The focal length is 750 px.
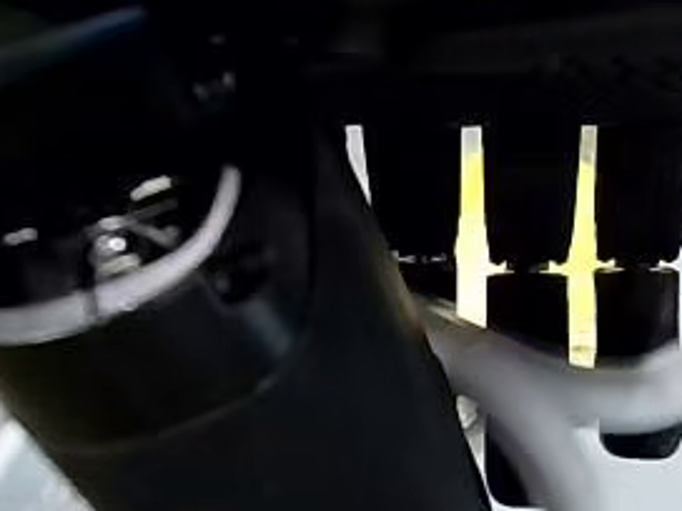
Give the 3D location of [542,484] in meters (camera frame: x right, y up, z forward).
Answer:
(0.031, -0.036, 0.112)

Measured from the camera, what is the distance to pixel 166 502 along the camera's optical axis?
0.066 m

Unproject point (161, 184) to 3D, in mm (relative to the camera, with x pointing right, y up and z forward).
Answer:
(-14, 5, 64)

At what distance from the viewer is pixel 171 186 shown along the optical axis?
0.207 feet

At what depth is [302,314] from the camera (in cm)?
6.3

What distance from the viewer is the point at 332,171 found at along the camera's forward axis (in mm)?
67

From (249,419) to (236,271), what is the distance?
0.012m

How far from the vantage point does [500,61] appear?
2.47 inches

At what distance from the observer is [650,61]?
61 millimetres

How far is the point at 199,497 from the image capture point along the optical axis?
2.57 inches

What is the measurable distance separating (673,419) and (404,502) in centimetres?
7.4

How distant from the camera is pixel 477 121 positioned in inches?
2.97

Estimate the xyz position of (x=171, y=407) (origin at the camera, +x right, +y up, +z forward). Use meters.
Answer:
(-0.013, -0.012, 0.060)

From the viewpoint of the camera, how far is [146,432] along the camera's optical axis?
2.39 inches

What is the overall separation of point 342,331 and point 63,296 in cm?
2.1
